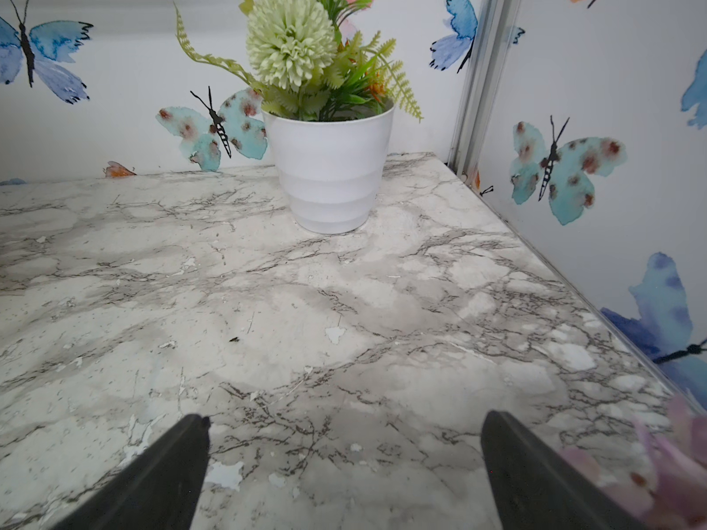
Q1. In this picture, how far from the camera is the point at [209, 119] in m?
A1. 0.402

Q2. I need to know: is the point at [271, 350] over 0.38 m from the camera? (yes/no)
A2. No

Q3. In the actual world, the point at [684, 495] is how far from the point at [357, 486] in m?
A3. 0.172

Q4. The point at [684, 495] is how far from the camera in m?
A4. 0.166

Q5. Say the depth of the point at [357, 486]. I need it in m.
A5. 0.160

